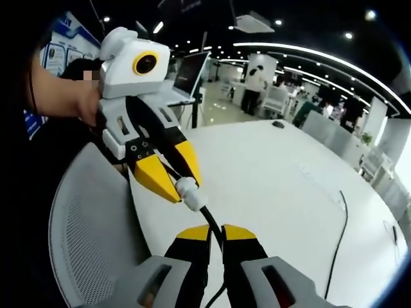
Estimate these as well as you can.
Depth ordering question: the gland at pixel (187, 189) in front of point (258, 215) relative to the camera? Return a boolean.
True
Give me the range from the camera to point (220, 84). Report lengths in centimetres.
Around 467.9 cm.
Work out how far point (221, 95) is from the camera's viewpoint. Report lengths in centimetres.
Around 444.9 cm.
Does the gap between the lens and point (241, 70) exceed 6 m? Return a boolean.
False
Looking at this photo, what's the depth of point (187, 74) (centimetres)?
Around 59.5 cm.
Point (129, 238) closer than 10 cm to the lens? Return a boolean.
False
